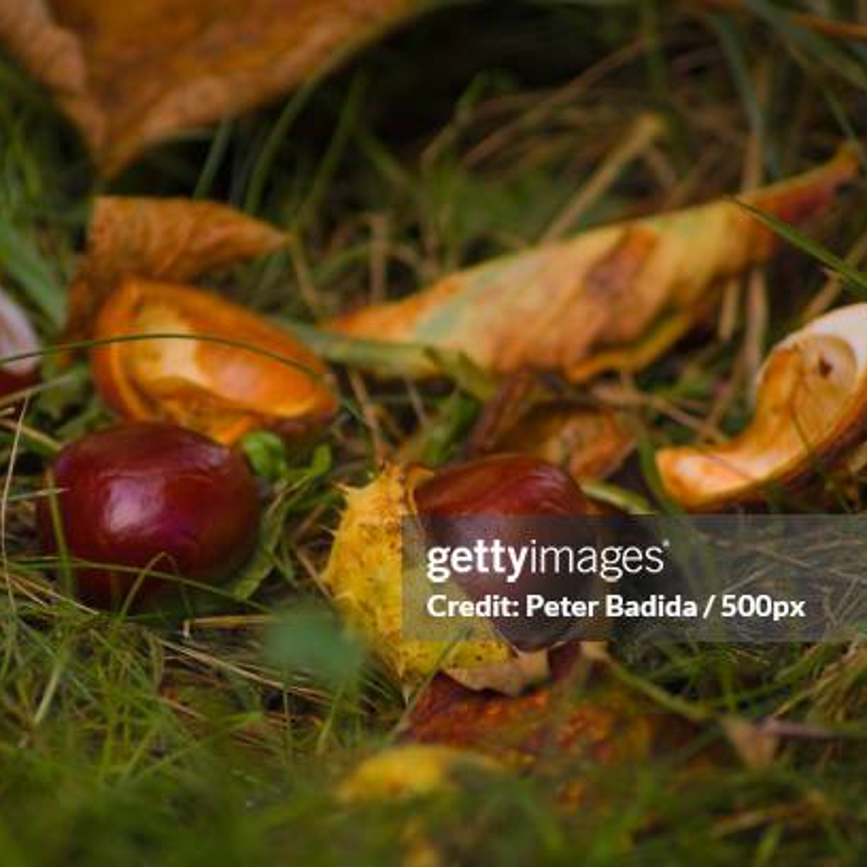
Edge to edge, the chestnut at pixel x=149, y=511 spans 33 millimetres.
Side to side, the width of the curled dry leaf at pixel x=596, y=285 is about 25 millimetres.
As for the curled dry leaf at pixel x=596, y=285 and the chestnut at pixel x=149, y=511, the farther away is the curled dry leaf.
